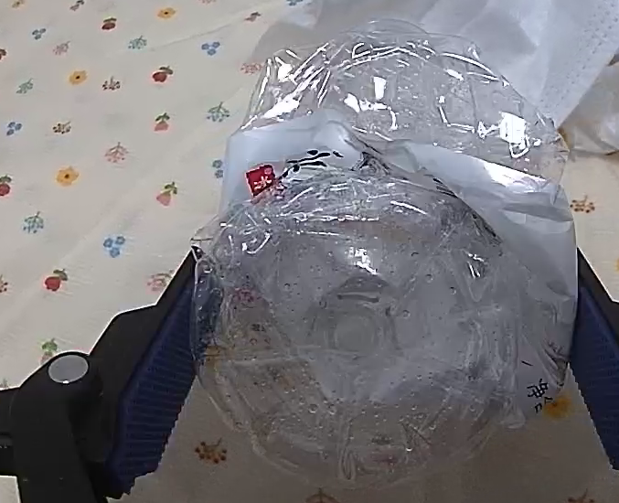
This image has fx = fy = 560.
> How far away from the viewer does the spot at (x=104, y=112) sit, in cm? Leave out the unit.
19.0
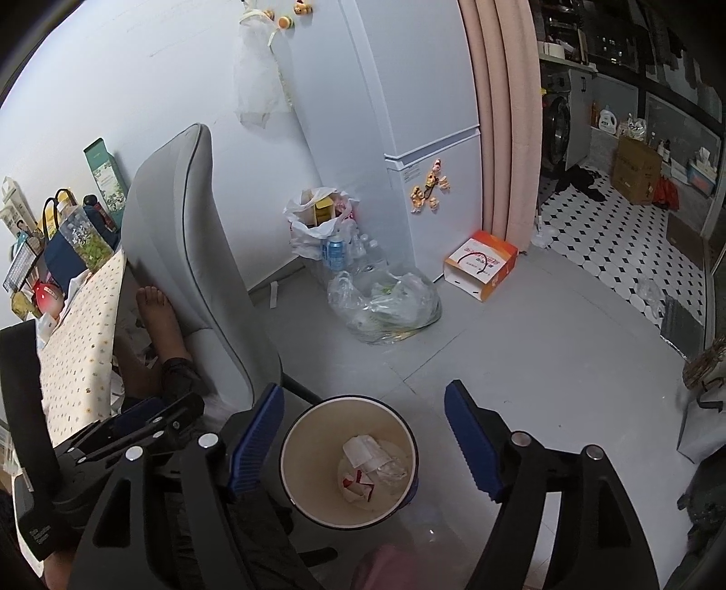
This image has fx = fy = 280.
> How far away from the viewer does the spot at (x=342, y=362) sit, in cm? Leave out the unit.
101.4
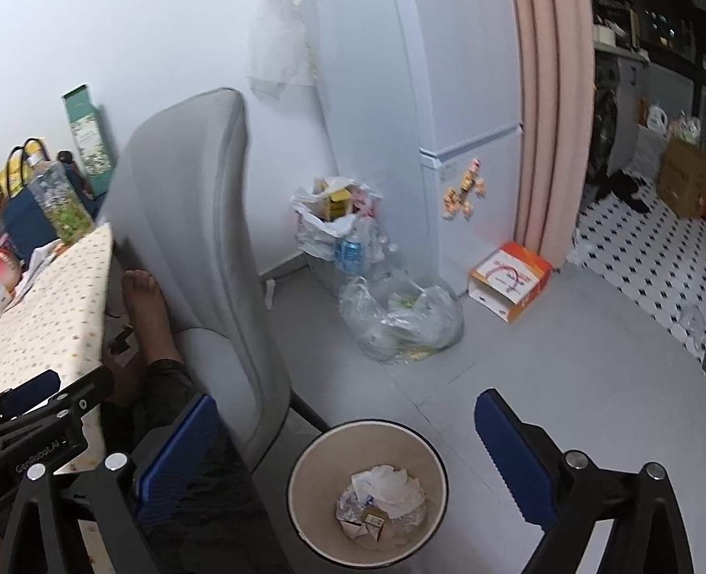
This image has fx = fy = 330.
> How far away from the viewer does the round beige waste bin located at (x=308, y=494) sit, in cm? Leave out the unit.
47.1
